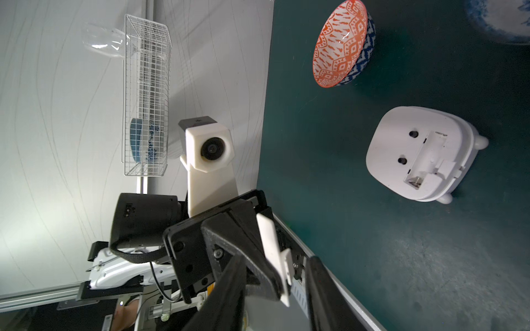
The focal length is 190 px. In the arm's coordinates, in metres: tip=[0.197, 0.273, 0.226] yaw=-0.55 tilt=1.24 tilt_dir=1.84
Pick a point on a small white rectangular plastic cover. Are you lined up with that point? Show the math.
Small white rectangular plastic cover: pixel (271, 247)
Going straight down, the gripper lands at: (288, 265)
Offset right in the image ≈ -0.009 m
Offset up in the image ≈ 0.009 m
Image right, in the arm's axes = (cos(yaw), sin(yaw)) = (cos(-0.55), sin(-0.55)) = (0.853, -0.523)
Image up, in the arm's axes = (-sin(yaw), cos(yaw)) = (0.523, 0.853)
Move = offset right * image right + offset up * image up = -0.009 * (0.853, -0.523) + 0.009 * (0.523, 0.853) = (-0.003, 0.012) m
Target = tip + move = (0.197, 0.273) + (-0.003, 0.012) = (0.194, 0.285) m
Distance to move = sqrt((-0.003)^2 + 0.012^2) = 0.012 m
Lined up (within 0.02 m)? 0.012 < 0.02, so yes
